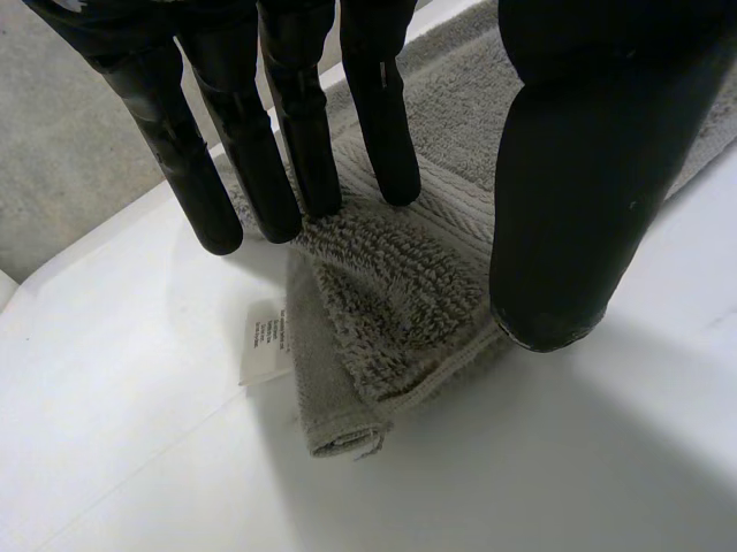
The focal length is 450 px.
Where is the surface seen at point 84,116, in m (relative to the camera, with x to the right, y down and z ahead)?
(-0.354, -0.203, 0.557)

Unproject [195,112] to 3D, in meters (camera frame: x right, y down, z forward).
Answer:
(-0.233, -0.225, 0.601)

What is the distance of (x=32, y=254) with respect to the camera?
585mm

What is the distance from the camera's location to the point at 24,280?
1.898ft

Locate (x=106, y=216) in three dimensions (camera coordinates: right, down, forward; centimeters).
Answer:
(-35.4, -8.5, 60.4)

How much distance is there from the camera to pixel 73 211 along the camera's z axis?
0.59 metres

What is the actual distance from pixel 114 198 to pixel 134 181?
3.5 cm

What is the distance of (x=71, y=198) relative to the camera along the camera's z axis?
58.3 cm

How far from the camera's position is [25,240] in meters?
0.58

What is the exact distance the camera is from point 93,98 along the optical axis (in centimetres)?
55.4

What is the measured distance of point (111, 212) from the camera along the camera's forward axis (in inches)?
23.80

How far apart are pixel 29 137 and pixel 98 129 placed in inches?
2.96

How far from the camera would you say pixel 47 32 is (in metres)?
0.52

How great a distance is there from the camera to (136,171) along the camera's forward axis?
1.975ft
